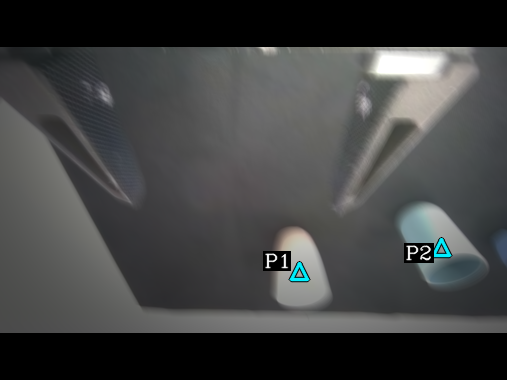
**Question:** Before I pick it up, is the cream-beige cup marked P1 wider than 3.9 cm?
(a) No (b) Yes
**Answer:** b

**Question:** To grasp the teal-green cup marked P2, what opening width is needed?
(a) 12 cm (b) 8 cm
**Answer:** b

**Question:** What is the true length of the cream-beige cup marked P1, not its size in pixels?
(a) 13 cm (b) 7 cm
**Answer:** a

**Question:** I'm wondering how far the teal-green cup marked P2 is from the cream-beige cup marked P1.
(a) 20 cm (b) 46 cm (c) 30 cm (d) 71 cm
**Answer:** a

